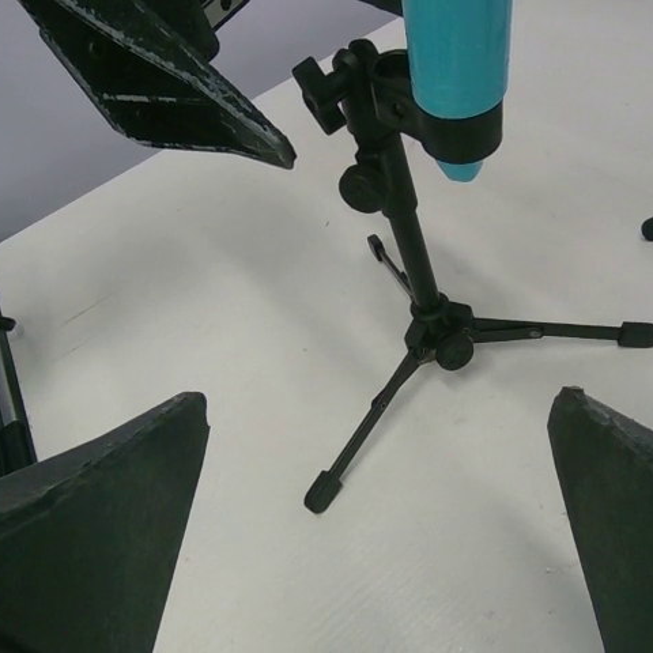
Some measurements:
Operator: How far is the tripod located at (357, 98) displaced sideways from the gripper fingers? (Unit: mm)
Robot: 9 mm to the left
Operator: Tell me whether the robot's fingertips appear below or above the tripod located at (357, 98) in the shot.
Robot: below
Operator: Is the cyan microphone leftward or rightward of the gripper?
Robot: right
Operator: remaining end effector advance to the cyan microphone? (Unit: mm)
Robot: approx. 91 mm
